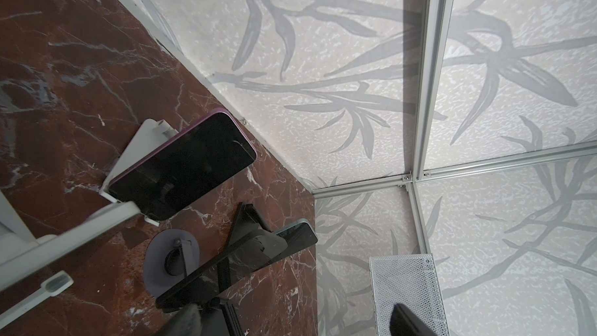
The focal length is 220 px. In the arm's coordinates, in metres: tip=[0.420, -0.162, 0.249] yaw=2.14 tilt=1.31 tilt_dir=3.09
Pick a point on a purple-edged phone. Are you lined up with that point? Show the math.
Purple-edged phone: at (209, 152)
Spot straight below the gripper: (29, 312)
Gap right in the image ≈ 0.045 m
Gap up in the image ≈ 0.140 m
Image right, in the arm's axes = (cos(yaw), sin(yaw)) = (cos(2.14), sin(2.14)) = (-0.539, 0.842)
Image up, in the arm's axes = (-sin(yaw), cos(yaw)) = (-0.842, -0.539)
Move = gap right × image right + gap up × image up = 0.045 × (-0.539, 0.842) + 0.140 × (-0.842, -0.539) = (-0.142, -0.038) m
Goal = tip + move = (0.420, -0.162) + (-0.142, -0.038) = (0.278, -0.200) m
Distance to move = √((-0.142)² + (-0.038)²) = 0.147 m
Lined up (within 0.02 m)? 0.147 ≥ 0.02, so no
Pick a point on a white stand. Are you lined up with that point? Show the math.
White stand: at (155, 132)
Spot straight below the gripper: (29, 312)
Gap right in the image ≈ 0.042 m
Gap up in the image ≈ 0.195 m
Image right, in the arm's axes = (cos(yaw), sin(yaw)) = (cos(2.14), sin(2.14)) = (-0.539, 0.842)
Image up, in the arm's axes = (-sin(yaw), cos(yaw)) = (-0.842, -0.539)
Move = gap right × image right + gap up × image up = 0.042 × (-0.539, 0.842) + 0.195 × (-0.842, -0.539) = (-0.187, -0.070) m
Goal = tip + move = (0.420, -0.162) + (-0.187, -0.070) = (0.233, -0.232) m
Distance to move = √((-0.187)² + (-0.070)²) = 0.200 m
Lined up (within 0.02 m)? 0.200 ≥ 0.02, so no
